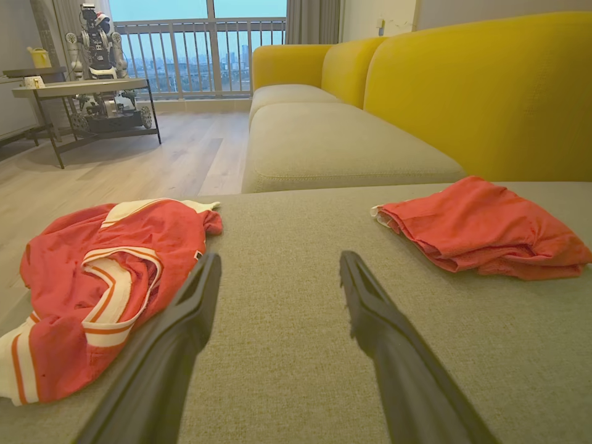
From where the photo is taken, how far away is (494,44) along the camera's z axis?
759mm

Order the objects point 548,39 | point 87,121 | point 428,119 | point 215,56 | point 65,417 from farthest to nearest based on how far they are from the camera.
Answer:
point 215,56, point 87,121, point 428,119, point 548,39, point 65,417

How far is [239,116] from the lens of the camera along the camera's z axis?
333.1cm

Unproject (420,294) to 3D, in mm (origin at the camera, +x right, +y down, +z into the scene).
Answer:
(117, 69, 288)

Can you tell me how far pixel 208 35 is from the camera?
11.728 feet

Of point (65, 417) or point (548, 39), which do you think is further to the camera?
point (548, 39)

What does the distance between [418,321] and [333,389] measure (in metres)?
0.099

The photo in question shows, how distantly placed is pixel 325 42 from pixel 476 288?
3.831m

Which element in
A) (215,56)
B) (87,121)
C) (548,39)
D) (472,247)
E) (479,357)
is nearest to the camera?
(479,357)

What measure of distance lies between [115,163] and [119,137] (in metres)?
0.752

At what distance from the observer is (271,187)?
0.714m

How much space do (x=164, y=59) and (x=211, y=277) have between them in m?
4.370

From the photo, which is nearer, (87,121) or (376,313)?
(376,313)

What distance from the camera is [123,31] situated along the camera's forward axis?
3457 millimetres

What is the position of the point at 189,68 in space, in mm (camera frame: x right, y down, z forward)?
(-1323, -1901, 3711)

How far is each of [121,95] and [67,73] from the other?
0.492m

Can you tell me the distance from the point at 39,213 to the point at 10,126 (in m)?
1.321

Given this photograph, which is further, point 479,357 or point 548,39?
point 548,39

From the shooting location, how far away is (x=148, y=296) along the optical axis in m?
0.256

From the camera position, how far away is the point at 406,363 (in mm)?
65

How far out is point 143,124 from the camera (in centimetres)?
261.6

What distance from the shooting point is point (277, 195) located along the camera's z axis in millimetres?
507

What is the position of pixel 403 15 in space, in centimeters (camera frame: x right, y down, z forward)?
(65.3, -125.8, 188.3)
